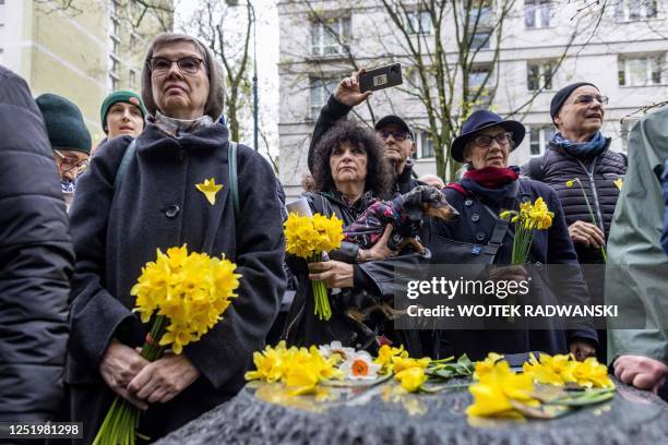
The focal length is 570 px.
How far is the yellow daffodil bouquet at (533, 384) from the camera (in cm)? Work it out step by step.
Endpoints: (469, 386), (615, 386)
Physical span ≈ 27.5 cm
Span in the image = 615 − 469 = 146 px
Distance from the camera = focal length × physical span ÷ span in the image = 570 × 27.5 ÷ 146 = 107.4 cm
